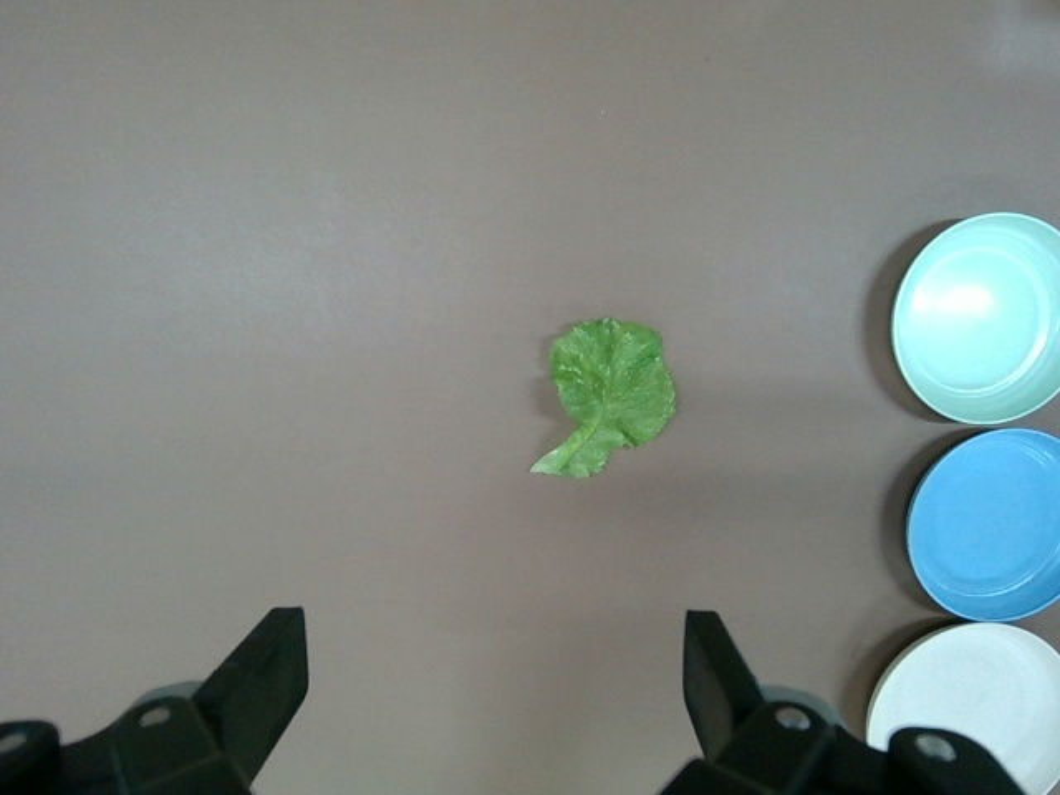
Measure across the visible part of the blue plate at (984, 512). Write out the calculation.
Actual size: about 19.4 cm
Edges: (983, 433), (983, 620)
Apparent size = 620 - 433 = 187 px
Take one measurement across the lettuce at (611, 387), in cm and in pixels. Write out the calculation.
Actual size: about 14.3 cm
Edges: (599, 471), (621, 322)
Apparent size = sqrt((621 - 599)^2 + (471 - 322)^2) = 151 px
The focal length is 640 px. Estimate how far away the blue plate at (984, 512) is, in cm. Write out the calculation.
Distance from the camera = focal length * actual size / apparent size = 640 * 19.4 / 187 = 66.4 cm
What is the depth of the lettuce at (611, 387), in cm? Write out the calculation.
Distance from the camera = focal length * actual size / apparent size = 640 * 14.3 / 151 = 60.6 cm
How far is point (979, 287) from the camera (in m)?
0.609
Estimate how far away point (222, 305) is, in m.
0.583
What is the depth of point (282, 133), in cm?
56.6
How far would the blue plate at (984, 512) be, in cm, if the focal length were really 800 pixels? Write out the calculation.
Distance from the camera = focal length * actual size / apparent size = 800 * 19.4 / 187 = 83.0 cm
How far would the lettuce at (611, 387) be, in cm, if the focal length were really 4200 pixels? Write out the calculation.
Distance from the camera = focal length * actual size / apparent size = 4200 * 14.3 / 151 = 397.7 cm
